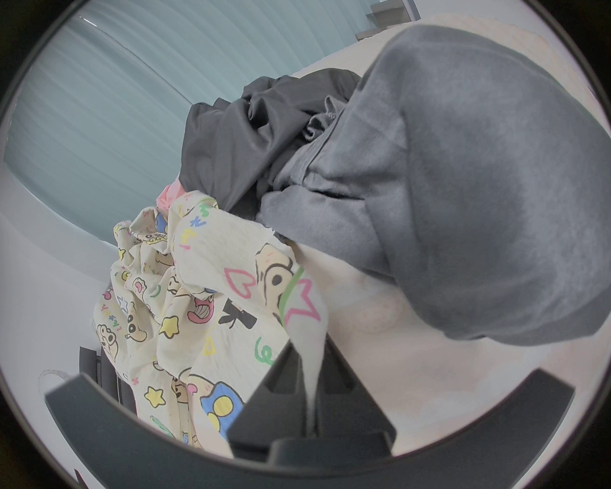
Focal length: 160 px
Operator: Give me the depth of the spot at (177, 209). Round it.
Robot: 14cm
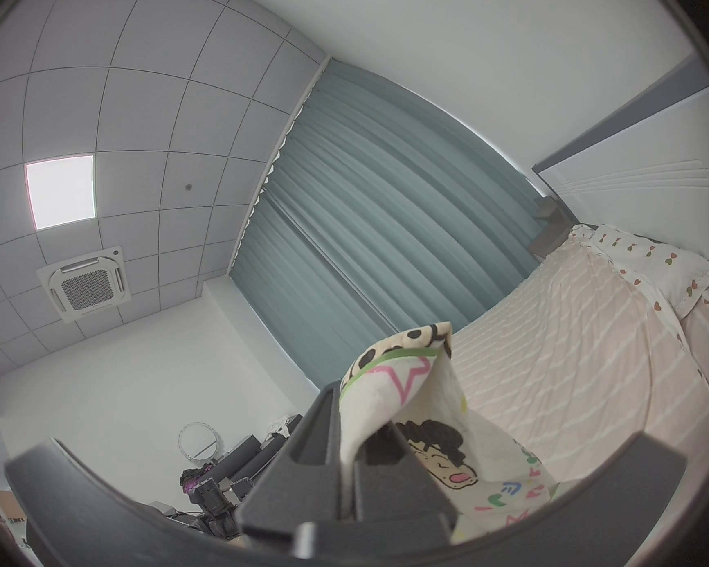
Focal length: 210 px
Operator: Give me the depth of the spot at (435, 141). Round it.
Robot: 140cm
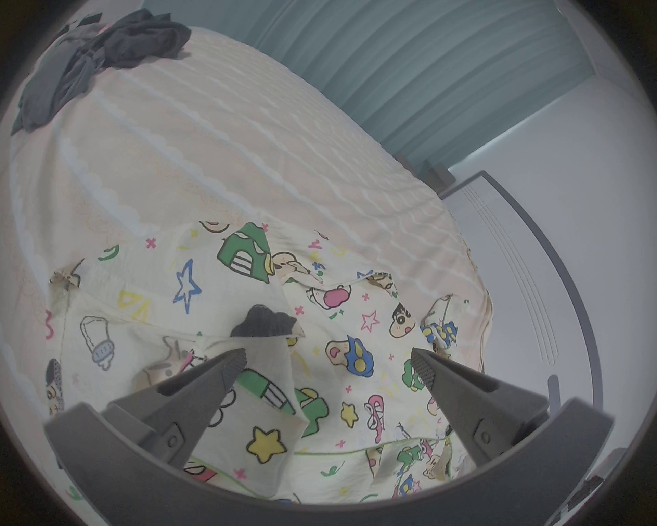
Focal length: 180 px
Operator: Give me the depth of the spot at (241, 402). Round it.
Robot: 8cm
